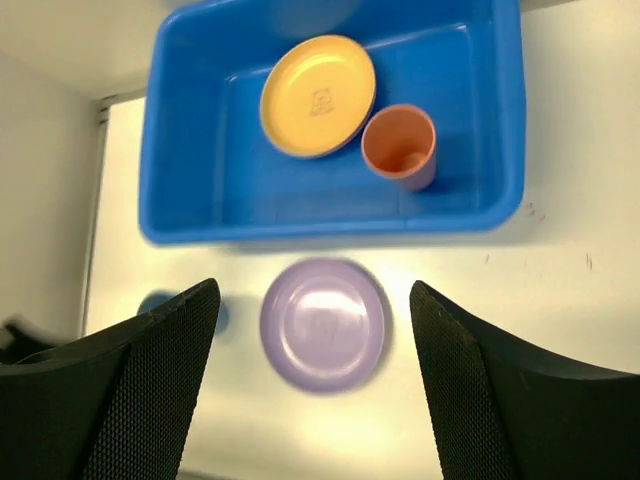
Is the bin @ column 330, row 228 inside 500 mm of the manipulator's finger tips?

yes

